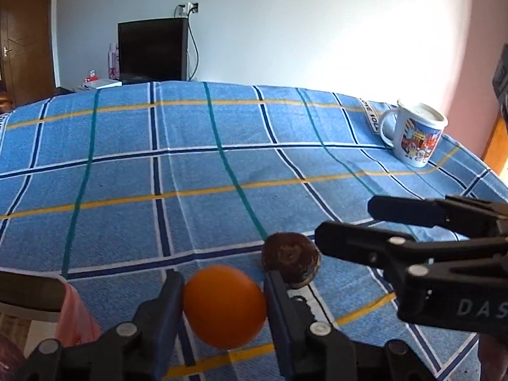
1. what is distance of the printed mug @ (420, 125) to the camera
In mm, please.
About 317 millimetres.
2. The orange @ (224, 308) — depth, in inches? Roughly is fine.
About 4 inches.
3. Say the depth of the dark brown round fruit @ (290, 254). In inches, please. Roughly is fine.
About 7 inches.
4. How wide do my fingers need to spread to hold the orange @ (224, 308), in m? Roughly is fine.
About 0.03 metres.
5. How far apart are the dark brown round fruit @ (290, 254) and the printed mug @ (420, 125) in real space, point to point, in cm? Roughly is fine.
About 35 centimetres.
